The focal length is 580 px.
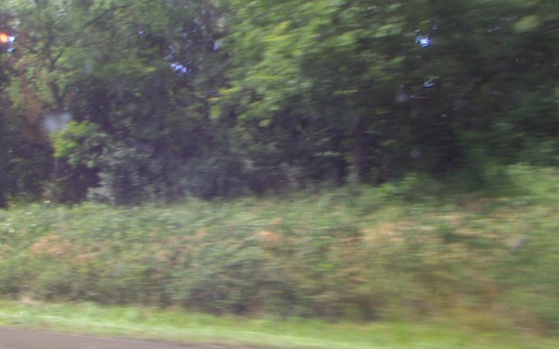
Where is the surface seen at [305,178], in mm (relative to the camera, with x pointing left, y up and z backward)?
(-836, -150, -20178)

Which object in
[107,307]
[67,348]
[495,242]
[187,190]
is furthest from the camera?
[187,190]

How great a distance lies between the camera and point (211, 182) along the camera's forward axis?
59.8 ft

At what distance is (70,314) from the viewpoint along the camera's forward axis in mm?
12739

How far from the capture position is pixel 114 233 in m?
15.4

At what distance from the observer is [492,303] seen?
10314mm

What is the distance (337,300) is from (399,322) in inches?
49.3

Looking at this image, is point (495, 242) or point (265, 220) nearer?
point (495, 242)

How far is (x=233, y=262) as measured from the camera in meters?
12.0

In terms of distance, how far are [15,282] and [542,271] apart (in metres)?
12.4

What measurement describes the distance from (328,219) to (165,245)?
13.4 ft

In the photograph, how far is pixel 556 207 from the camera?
470 inches

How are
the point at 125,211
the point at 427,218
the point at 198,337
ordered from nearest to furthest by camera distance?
the point at 198,337 < the point at 427,218 < the point at 125,211

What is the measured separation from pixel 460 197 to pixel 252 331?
6.47 metres

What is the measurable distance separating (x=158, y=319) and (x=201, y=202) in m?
6.59

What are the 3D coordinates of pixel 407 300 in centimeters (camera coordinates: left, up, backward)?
(-227, -220, -1074)

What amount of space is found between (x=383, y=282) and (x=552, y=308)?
2.75 metres

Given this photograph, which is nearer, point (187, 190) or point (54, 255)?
point (54, 255)

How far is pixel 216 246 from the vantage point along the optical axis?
13.1 metres

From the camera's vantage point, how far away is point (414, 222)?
1226 centimetres

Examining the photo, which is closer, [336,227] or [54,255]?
[336,227]

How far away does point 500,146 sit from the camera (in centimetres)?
1504

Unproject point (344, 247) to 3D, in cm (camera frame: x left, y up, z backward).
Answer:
(-131, -148, -1228)
